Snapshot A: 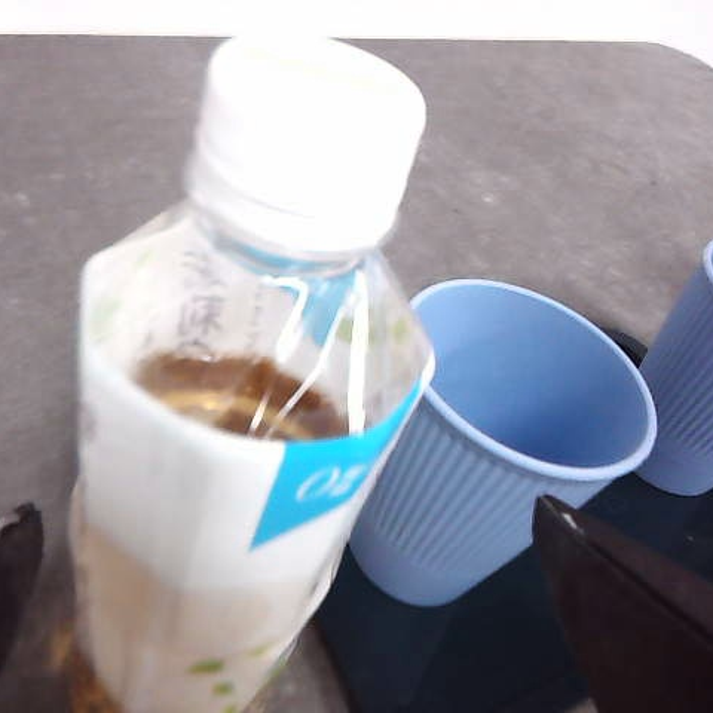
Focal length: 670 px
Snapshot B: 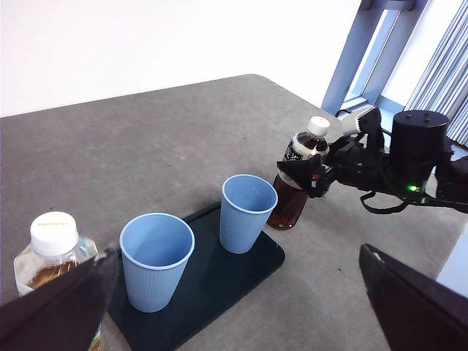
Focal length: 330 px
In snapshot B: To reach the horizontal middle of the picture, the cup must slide right.
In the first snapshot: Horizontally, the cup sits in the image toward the right.
